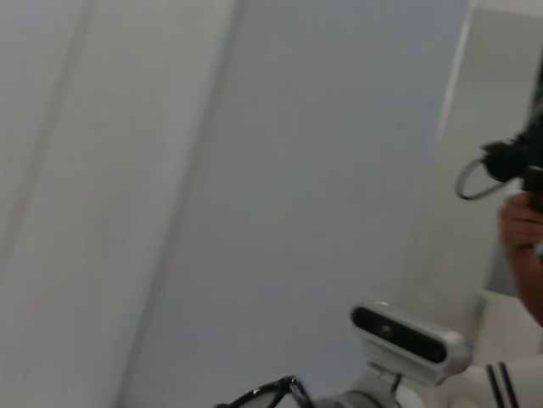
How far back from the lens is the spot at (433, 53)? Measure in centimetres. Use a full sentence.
Measured from the camera, the spot at (433, 53) is 79.4 centimetres away.
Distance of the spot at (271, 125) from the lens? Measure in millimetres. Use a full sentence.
The spot at (271, 125) has a depth from the camera of 826 millimetres.
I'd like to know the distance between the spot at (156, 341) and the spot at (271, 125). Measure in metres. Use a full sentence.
A straight line from the spot at (156, 341) to the spot at (271, 125) would be 0.386 metres long.
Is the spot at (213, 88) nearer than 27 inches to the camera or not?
No
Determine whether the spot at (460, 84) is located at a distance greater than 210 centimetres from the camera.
No
